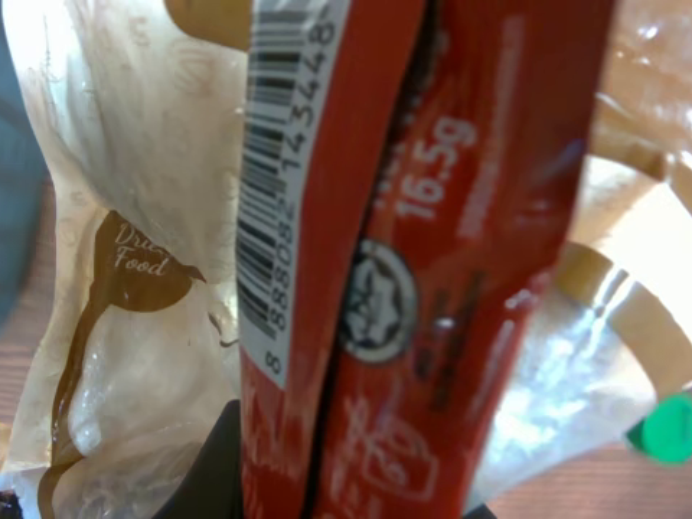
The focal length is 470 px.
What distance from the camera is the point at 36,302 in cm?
37.8

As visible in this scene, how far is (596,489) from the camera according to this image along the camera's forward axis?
529 millimetres

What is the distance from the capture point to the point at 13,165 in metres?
0.357

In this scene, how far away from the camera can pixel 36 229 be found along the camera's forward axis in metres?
0.378

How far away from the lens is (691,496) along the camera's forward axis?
0.563 meters

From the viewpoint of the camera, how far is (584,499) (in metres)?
0.526

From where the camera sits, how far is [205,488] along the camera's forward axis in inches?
2.43
